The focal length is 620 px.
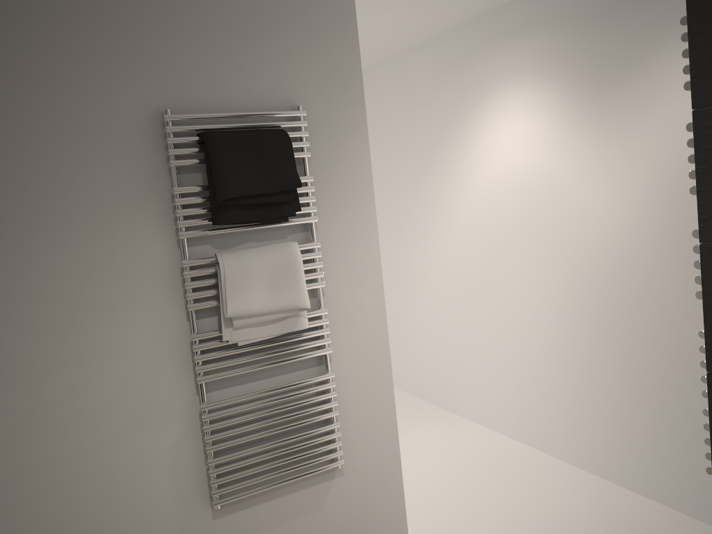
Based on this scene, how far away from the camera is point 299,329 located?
2.06 meters

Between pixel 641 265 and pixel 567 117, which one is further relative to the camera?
pixel 567 117

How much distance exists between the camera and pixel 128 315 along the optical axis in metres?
1.88

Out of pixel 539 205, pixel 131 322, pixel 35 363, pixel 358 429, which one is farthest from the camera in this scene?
pixel 539 205

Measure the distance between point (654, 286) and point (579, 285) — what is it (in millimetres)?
432

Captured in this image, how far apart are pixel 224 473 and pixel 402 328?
9.35ft

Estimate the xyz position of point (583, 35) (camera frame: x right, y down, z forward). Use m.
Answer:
(1.08, -1.00, 2.93)

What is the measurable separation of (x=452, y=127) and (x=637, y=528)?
240cm

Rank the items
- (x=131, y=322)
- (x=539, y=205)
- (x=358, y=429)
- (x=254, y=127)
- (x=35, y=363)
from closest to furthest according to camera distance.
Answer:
(x=35, y=363)
(x=131, y=322)
(x=254, y=127)
(x=358, y=429)
(x=539, y=205)

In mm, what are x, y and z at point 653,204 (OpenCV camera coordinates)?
(1313, -185, 2723)

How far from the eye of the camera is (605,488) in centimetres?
309

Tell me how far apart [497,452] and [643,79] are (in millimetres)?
2191

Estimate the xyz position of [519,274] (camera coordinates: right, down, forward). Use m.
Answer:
(0.94, 0.16, 3.53)

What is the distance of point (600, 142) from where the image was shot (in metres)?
2.93

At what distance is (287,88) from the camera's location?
2.10 m

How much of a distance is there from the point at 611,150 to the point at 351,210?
1409 millimetres

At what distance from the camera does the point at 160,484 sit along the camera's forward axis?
6.37 feet

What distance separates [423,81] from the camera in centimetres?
410

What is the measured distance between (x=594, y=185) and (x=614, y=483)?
1.51 meters

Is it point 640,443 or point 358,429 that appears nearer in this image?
point 358,429

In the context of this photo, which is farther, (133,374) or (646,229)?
(646,229)

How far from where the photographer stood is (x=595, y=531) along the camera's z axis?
273 centimetres

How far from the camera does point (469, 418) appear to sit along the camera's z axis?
4149 millimetres
